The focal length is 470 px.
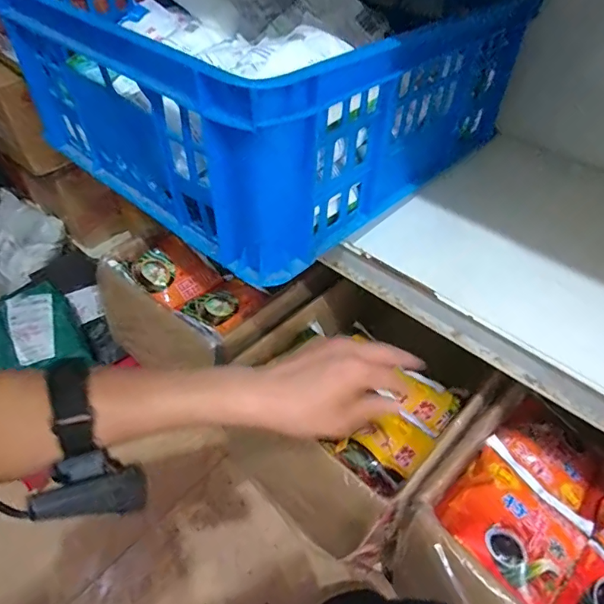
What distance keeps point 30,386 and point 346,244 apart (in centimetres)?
30.1

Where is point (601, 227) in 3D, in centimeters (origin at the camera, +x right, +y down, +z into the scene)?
(43.9, -10.9, 67.0)

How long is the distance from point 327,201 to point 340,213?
3.6 centimetres

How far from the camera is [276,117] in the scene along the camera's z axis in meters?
0.327

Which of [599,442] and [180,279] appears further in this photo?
[180,279]

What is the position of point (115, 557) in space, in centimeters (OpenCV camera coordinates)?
(-30.1, 41.5, 78.0)

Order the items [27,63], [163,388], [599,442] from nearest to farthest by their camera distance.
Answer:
1. [163,388]
2. [27,63]
3. [599,442]

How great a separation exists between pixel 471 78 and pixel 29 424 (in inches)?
21.70

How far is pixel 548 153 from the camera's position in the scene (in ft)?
2.204

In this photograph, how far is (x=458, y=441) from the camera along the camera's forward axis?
51.0 cm

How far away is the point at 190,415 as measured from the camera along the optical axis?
1.212ft

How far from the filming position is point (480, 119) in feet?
2.015

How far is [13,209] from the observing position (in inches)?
43.86

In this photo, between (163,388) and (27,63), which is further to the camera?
(27,63)

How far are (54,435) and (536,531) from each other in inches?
16.92

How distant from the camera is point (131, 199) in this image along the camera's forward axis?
52.2cm

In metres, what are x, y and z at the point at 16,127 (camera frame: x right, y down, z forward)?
(-0.512, -0.315, 0.883)

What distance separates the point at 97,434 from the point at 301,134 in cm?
26.6

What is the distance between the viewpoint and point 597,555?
1.492 feet

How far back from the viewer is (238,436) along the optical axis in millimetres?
908

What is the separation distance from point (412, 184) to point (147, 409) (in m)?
0.380

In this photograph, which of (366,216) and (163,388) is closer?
(163,388)

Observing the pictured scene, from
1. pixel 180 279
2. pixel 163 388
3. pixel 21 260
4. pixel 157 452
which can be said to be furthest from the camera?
pixel 21 260
